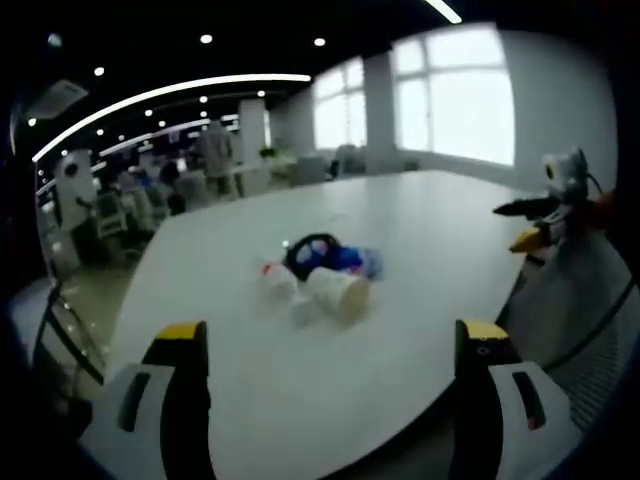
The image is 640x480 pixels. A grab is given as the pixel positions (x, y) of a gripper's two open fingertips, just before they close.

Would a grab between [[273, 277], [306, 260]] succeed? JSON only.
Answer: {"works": false, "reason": "finger_hits_object"}

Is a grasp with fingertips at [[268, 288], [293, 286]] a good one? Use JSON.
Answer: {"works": false, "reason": "finger_hits_object"}

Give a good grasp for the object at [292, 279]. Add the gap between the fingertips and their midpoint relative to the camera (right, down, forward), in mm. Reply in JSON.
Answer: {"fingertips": [[260, 282], [302, 282]], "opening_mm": 75, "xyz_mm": [-83, 84, 361]}

